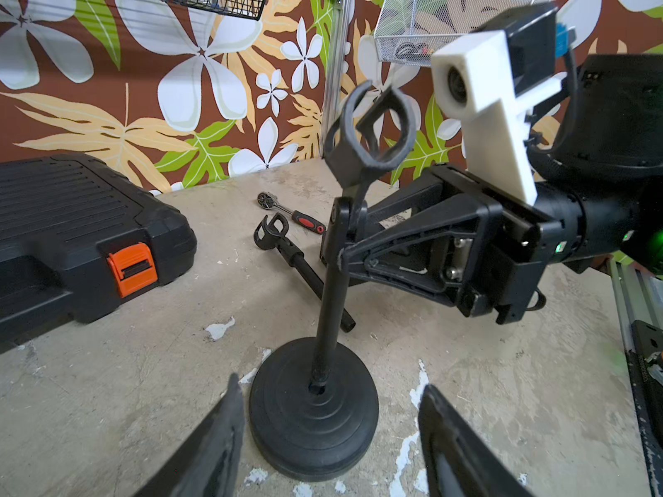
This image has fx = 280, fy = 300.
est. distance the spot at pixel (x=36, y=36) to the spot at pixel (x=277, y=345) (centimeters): 47.8
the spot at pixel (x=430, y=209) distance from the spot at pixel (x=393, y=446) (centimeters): 19.0
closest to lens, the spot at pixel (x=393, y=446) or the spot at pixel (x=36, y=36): spot at pixel (x=393, y=446)
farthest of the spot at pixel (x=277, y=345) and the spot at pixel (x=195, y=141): spot at pixel (x=195, y=141)
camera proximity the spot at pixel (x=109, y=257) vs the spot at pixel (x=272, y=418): spot at pixel (x=272, y=418)
